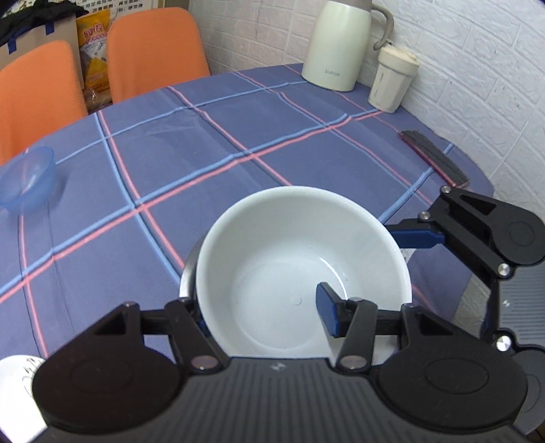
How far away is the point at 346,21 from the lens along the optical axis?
1.245 feet

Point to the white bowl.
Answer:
[299, 265]

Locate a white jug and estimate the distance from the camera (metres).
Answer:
(335,44), 0.421 metres

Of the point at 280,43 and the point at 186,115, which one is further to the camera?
the point at 280,43

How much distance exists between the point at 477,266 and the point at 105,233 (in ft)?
0.946

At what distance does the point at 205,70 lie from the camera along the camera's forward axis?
31.53 inches

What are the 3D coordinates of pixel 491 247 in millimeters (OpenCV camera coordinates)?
(101, 11, 91)

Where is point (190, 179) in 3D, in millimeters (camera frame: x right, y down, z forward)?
(-100, -51, 264)

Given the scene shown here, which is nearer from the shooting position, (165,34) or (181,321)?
(181,321)

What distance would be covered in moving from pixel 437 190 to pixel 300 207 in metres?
0.309

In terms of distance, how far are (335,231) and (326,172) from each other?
0.185 metres

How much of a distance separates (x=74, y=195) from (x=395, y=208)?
0.389 meters

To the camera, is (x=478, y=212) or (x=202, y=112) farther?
(x=202, y=112)

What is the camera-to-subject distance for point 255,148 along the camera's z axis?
315mm

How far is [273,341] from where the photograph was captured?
12.9 centimetres

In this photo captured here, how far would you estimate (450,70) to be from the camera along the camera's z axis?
37.4cm

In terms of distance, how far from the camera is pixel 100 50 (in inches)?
26.48

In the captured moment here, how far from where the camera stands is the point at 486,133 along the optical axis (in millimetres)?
382

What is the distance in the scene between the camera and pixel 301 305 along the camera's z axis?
0.137 meters
